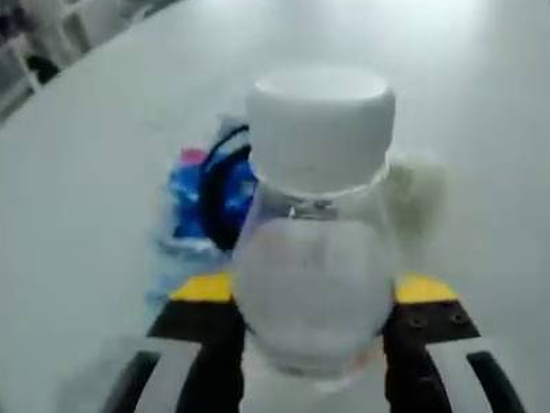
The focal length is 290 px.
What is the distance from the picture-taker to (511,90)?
303 millimetres

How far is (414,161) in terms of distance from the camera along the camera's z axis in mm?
207

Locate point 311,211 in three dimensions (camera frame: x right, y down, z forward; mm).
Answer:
(10, 2, 80)

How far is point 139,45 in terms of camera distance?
0.589m

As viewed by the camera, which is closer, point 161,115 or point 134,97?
point 161,115

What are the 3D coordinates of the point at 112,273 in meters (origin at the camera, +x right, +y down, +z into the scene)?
(-0.164, 0.073, 0.255)

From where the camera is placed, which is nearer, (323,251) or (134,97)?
(323,251)

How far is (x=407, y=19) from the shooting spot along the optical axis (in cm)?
46.2

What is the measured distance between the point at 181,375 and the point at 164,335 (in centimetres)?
1.7

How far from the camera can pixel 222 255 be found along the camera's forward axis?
23.3 cm

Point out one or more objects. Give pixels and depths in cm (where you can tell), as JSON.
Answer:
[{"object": "clear plastic bottle", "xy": [313, 244]}, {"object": "blue wrapper", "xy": [183, 217], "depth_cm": 23.8}, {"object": "white cap", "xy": [320, 126], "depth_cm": 6.5}]

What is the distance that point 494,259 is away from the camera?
0.644 feet

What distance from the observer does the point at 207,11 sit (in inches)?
25.52

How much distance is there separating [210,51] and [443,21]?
50.2cm

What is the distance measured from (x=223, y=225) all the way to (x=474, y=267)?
0.212 meters

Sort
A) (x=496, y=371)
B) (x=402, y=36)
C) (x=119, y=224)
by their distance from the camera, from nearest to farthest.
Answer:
(x=496, y=371)
(x=119, y=224)
(x=402, y=36)

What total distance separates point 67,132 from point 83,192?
19.3 cm

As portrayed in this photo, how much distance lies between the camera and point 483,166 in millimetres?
248
